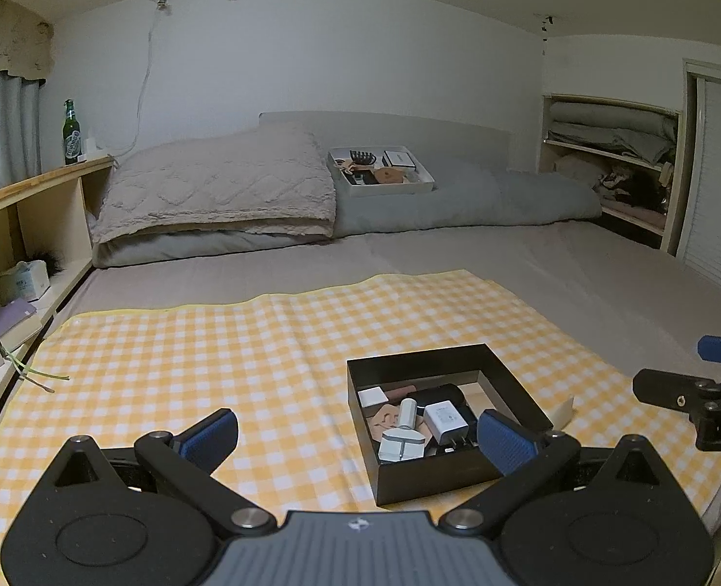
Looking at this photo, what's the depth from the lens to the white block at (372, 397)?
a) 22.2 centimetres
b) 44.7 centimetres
b

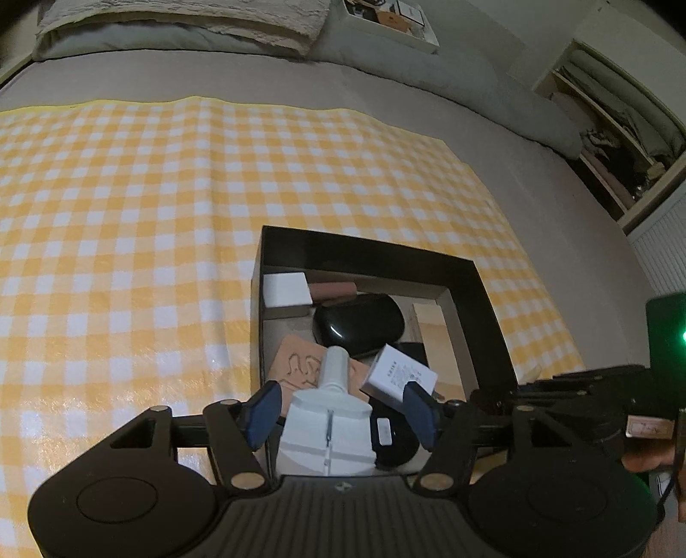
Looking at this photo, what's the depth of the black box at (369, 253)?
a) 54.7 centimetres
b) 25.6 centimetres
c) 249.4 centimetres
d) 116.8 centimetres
b

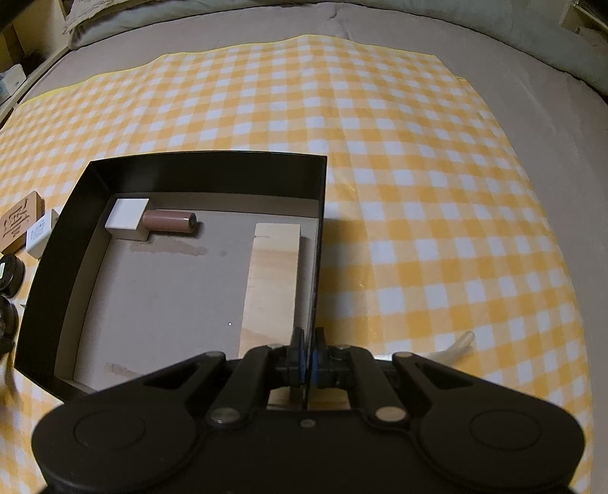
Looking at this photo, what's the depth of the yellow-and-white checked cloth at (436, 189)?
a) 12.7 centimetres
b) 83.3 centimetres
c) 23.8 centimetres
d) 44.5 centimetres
c

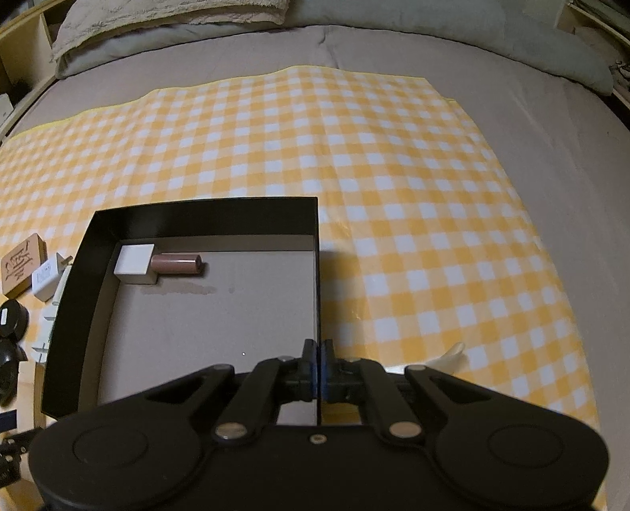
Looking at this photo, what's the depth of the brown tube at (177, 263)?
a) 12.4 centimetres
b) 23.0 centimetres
b

